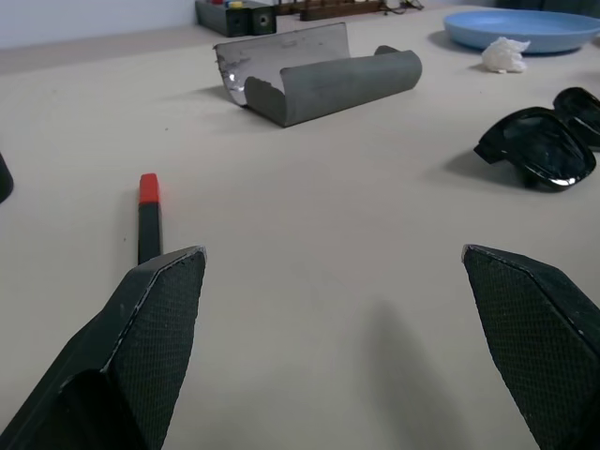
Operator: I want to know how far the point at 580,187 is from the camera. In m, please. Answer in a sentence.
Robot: Measured from the camera, the point at 580,187 is 0.208 meters away.
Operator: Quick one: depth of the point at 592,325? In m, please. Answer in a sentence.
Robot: Relative to the camera, the point at 592,325 sits at a depth of 0.060 meters.
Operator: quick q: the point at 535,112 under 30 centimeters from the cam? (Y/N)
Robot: Y
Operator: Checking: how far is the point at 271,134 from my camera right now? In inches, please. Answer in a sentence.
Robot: The depth of the point at 271,134 is 10.4 inches.
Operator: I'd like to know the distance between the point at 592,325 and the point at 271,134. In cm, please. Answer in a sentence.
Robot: The Euclidean distance from the point at 592,325 to the point at 271,134 measures 23.3 centimeters.
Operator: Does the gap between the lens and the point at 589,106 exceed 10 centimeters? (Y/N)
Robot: Y
